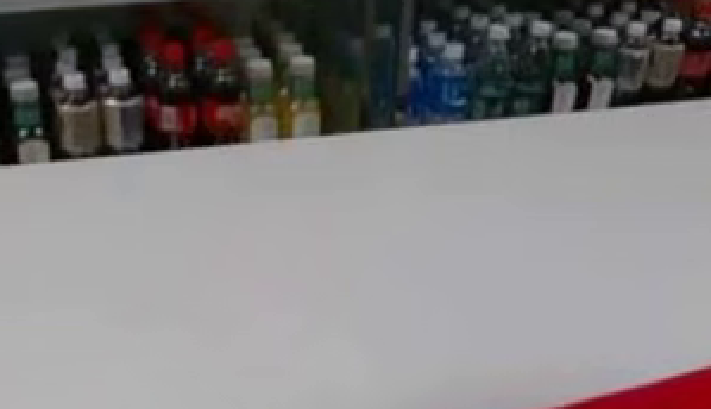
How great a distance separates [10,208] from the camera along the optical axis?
34.4cm

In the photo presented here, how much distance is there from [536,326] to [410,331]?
0.046 meters

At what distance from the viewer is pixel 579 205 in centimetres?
37.8

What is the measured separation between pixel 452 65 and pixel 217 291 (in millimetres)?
1127

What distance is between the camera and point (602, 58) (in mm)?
1475

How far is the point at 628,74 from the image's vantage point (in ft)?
4.928

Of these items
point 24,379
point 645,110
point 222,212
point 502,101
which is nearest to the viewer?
point 24,379

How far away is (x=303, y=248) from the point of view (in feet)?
1.079

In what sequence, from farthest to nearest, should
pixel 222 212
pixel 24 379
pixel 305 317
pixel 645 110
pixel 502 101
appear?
pixel 502 101
pixel 645 110
pixel 222 212
pixel 305 317
pixel 24 379

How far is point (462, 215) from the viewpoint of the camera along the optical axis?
1.190 feet

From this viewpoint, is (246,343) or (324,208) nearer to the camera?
(246,343)

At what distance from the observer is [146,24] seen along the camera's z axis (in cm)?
130.3

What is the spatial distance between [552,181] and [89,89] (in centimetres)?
93.4

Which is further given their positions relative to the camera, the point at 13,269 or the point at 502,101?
the point at 502,101

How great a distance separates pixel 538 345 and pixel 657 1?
1504mm

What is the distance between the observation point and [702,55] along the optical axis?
1.556 meters

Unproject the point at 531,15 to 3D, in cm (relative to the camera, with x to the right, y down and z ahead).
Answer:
(31.9, -34.6, 153.9)

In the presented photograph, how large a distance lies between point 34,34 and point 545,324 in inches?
47.86

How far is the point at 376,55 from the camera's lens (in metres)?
1.207

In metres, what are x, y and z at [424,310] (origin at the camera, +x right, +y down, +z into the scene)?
(0.025, 0.040, 0.295)

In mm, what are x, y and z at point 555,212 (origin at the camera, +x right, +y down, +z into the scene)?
(89, 5, 370)

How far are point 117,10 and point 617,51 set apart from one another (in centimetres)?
87.8

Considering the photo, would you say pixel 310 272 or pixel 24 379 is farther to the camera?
pixel 310 272
